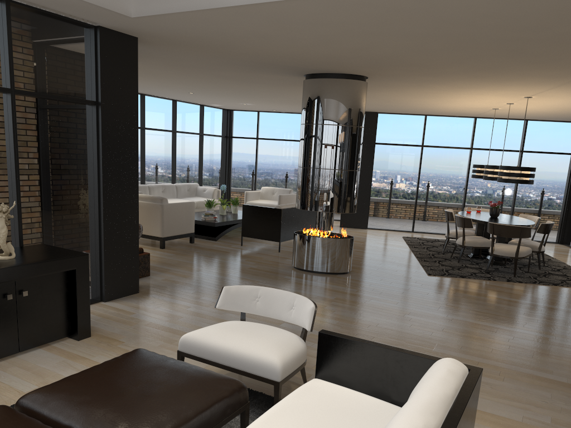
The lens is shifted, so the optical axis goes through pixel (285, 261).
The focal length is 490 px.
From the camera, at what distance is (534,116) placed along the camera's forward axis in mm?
10379

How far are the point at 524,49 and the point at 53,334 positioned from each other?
16.1 ft

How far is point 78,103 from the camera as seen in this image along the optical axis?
15.4 feet

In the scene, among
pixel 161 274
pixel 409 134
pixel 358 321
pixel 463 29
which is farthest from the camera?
pixel 409 134

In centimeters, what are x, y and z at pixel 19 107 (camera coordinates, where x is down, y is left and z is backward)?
(-131, 228, -422)

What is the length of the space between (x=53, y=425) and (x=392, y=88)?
687 centimetres

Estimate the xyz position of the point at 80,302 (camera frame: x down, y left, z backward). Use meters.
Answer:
(0.34, 1.72, -4.12)

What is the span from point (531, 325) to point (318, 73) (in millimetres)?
4106

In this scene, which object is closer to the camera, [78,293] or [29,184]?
[78,293]

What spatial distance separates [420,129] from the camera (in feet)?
37.4

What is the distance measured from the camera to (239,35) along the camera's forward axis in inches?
187

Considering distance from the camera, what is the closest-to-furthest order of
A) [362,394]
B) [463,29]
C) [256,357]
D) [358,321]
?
[362,394], [256,357], [463,29], [358,321]

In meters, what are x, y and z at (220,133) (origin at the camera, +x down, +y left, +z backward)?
(-3.36, 1.71, -12.95)

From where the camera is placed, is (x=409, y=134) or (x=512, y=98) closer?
(x=512, y=98)

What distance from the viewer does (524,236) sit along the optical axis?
7414 mm

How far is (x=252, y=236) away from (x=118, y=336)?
4.60 meters

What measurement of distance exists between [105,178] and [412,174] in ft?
27.2

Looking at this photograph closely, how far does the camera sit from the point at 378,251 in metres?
9.10

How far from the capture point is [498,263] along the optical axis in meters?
8.38

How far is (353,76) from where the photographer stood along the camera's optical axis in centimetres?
653

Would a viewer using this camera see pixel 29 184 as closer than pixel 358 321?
Yes

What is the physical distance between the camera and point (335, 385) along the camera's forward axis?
2517 mm

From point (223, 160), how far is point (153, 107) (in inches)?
110
